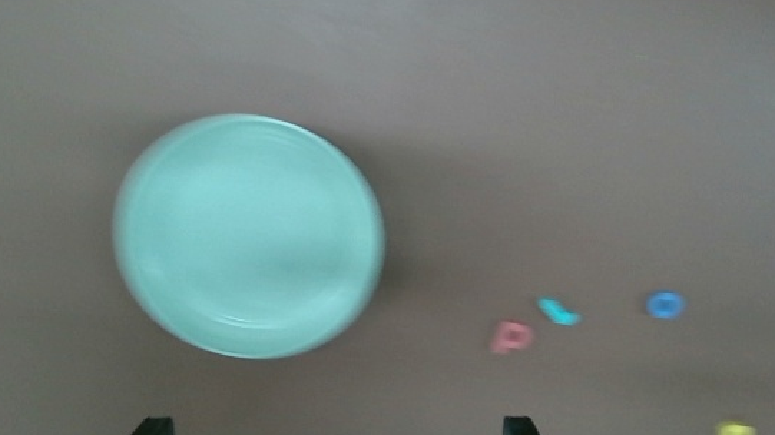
Getting the TCP in line with the green plate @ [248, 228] takes 0.09 metres to the left and 0.03 metres up.
Ignoring sideways offset, the green plate is ahead of the fingertips along the tool axis by 0.29 metres.
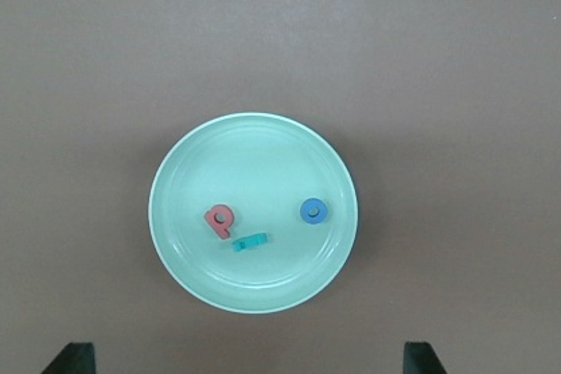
Ignoring sideways offset, the green plate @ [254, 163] is ahead of the fingertips along the tool axis by 0.35 metres.
